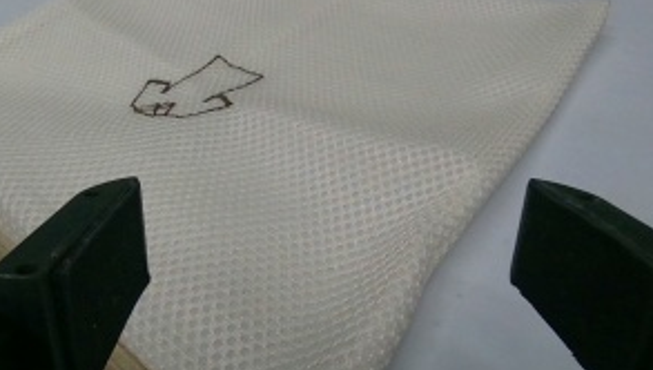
**Question:** Along the viewing direction, how far away is pixel x=460, y=368?
**Answer:** 156 millimetres

**Question:** Along the viewing direction, how far away is pixel x=121, y=128?
**Answer:** 225 millimetres

**Question:** Along the viewing direction, how far away is pixel x=455, y=275?
**Answer:** 178 millimetres

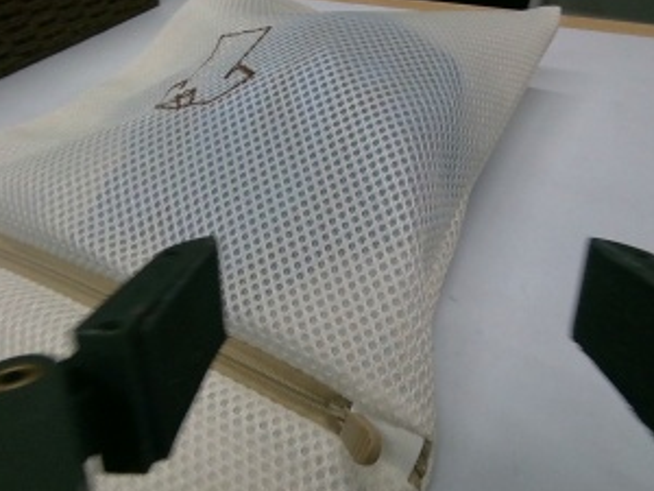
**Question:** Along the viewing direction, how far away is pixel x=221, y=396?
**Answer:** 153 millimetres

**Question:** Along the viewing direction, how far away is pixel x=602, y=485?
**Answer:** 144 millimetres

**Question:** Along the viewing direction, how far away is pixel x=491, y=400?
**Answer:** 169 millimetres

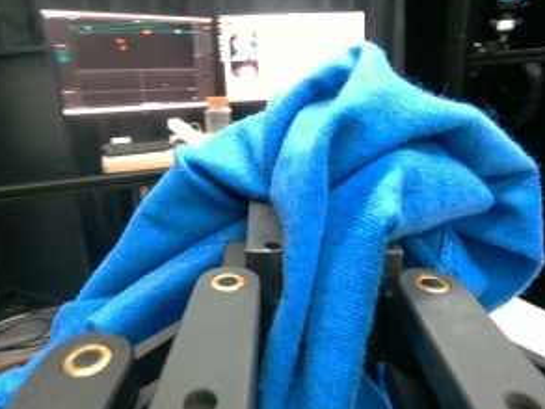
**Question:** Along the viewing direction, how far away is pixel x=291, y=277?
**Answer:** 76 millimetres

**Question:** Along the viewing direction, how far away is pixel x=365, y=184?
**Answer:** 79 millimetres

**Question:** Along the viewing direction, how far away is pixel x=300, y=190?
**Answer:** 78 millimetres

